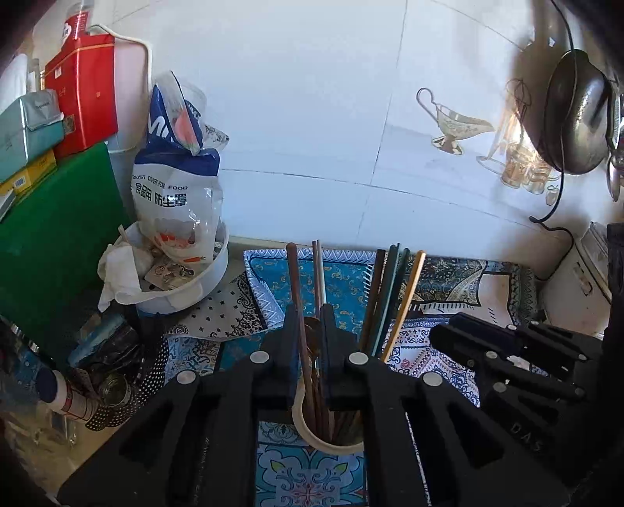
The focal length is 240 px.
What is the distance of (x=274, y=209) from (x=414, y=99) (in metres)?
0.261

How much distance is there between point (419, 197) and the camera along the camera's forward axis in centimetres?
33.5

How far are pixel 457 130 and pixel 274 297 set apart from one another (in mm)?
367

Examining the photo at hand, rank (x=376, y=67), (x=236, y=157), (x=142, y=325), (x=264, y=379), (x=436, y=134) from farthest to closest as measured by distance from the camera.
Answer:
(x=236, y=157)
(x=436, y=134)
(x=142, y=325)
(x=376, y=67)
(x=264, y=379)

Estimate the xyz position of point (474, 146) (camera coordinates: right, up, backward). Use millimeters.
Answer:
(234, 152, -266)

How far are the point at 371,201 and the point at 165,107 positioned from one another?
298mm

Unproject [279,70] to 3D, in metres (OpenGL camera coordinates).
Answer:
(-0.041, 0.221, -0.231)

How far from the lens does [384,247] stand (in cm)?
40.4

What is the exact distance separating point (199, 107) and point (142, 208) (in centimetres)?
14.5

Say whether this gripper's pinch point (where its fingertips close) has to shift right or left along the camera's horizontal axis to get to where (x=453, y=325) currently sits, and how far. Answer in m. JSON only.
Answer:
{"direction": "right", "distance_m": 0.092}

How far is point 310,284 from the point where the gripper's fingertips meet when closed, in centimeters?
26.7

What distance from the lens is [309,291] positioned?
386mm

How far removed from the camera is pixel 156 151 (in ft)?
0.626

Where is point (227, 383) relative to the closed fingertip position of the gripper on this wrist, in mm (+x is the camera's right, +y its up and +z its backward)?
(-29, -10, 61)

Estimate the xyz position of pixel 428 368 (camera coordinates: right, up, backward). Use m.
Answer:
(0.175, -0.178, -0.302)

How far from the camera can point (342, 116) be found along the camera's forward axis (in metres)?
0.268

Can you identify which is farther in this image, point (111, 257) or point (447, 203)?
point (447, 203)

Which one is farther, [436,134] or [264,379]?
[436,134]

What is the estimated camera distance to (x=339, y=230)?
0.387m

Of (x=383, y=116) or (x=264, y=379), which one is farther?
(x=383, y=116)

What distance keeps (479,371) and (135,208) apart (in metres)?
0.394

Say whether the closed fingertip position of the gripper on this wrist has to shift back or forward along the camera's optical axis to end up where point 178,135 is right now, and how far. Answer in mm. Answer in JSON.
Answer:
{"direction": "forward", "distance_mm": 48}

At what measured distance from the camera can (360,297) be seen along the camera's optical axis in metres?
0.397

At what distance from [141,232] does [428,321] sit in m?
0.492

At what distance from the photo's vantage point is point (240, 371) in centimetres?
7.1

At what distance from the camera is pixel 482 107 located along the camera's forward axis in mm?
224

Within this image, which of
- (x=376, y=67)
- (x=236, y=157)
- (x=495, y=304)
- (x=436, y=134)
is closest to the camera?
(x=376, y=67)
